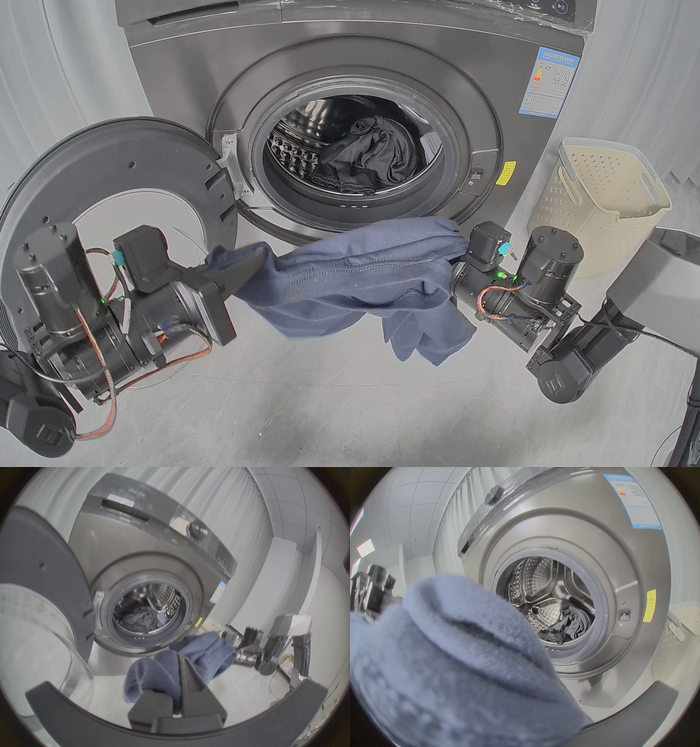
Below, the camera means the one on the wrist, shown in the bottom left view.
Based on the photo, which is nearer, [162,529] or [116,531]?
[116,531]

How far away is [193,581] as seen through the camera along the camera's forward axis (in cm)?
33.0

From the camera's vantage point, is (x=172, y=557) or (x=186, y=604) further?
(x=186, y=604)

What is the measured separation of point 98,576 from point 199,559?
0.967 feet

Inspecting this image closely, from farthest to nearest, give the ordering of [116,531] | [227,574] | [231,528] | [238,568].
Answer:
[238,568] > [231,528] > [227,574] > [116,531]

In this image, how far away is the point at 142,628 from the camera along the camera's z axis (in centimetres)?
44.7

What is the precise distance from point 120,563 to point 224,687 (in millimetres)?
1122

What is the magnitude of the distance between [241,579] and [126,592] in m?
1.908

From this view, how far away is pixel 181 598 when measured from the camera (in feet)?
1.229

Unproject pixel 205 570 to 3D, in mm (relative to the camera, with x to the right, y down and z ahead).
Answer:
(108, -130, 315)

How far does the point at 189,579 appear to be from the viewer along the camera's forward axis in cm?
31.8

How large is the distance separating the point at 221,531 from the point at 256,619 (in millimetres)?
2159

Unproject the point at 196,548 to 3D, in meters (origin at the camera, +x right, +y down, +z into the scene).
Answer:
(0.063, -0.173, 0.253)

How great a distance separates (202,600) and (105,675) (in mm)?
655

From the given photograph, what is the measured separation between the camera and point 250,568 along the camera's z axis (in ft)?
4.745

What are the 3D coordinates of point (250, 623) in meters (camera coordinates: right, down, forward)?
(1.884, 0.421, 1.977)

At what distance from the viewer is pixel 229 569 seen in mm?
360

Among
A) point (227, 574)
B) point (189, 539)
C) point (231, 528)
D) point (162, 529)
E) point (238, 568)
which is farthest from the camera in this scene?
point (238, 568)

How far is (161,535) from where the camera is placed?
197 mm

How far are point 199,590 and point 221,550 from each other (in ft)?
0.584

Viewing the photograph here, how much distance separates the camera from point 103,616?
0.803 feet

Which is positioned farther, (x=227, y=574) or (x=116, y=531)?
(x=227, y=574)

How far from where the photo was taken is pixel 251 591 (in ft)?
6.464
